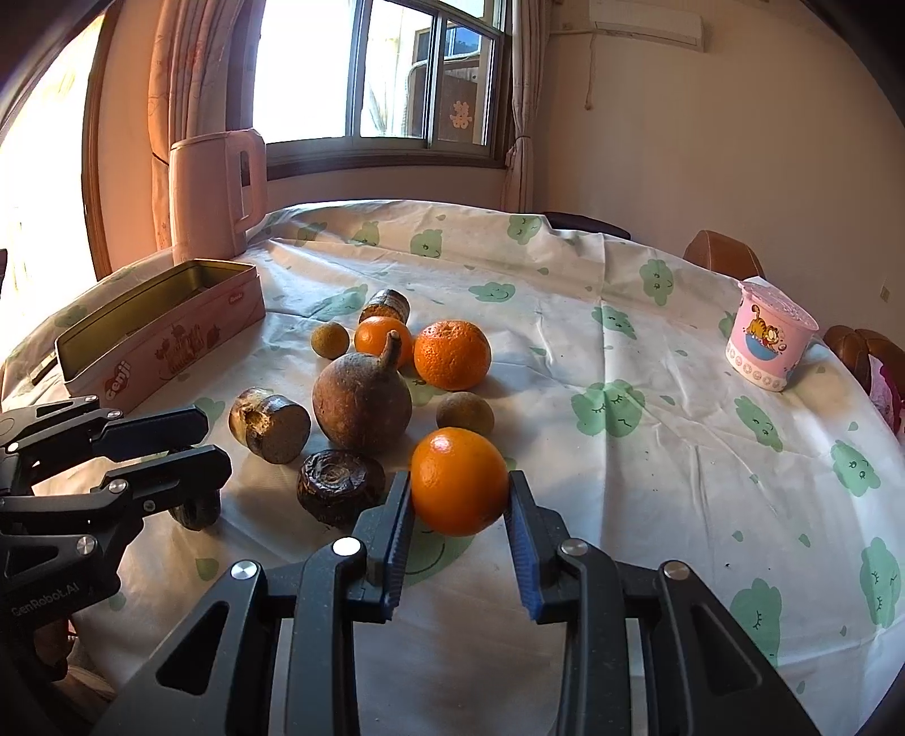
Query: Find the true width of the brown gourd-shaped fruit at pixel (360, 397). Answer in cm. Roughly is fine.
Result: 4
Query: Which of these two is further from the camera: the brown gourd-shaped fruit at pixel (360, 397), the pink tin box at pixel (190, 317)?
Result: pink tin box
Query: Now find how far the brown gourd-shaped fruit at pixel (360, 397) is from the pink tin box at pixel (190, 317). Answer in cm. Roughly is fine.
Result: 18
